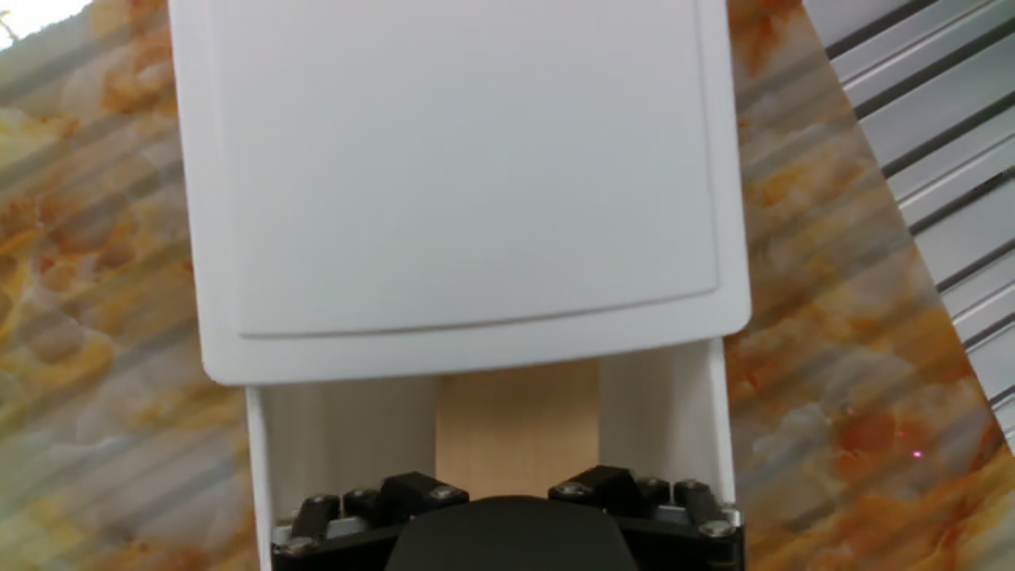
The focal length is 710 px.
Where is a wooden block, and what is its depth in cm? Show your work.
Location: (516, 413)
Edges: (437, 431), (599, 427)
Span in the image = √((599 - 437)² + (431 - 427)²) = 162 px
Actual span ≈ 5.9 cm
Distance from the camera = focal length × actual span / span in the image = 710 × 5.9 / 162 = 25.9 cm
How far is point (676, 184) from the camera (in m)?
0.22
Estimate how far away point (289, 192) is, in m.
0.21
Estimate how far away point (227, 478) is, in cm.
40.6
